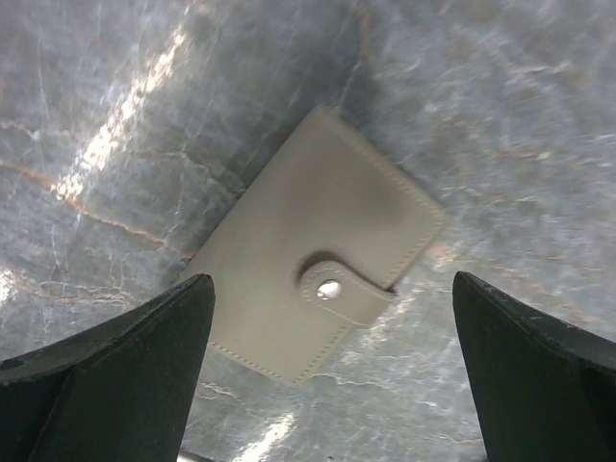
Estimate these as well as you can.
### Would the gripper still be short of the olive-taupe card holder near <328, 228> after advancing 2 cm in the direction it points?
yes

